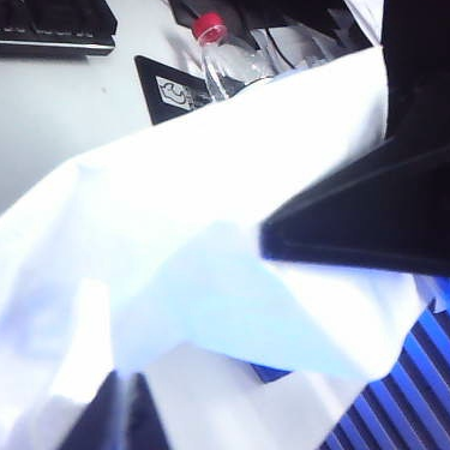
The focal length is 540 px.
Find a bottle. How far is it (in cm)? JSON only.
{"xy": [233, 65], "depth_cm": 55.2}
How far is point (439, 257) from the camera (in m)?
0.163
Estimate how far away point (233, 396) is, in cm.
34.0
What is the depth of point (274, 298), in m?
0.151
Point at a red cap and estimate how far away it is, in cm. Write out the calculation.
Location: (211, 23)
Edge pixels: (193, 35), (222, 21)
Size in pixels = √((222 − 193)² + (35 − 21)²) = 32 px
Physical size ≈ 3.1 cm
Distance = focal length × physical size / size in pixels = 540 × 3.1 / 32 = 52.3 cm
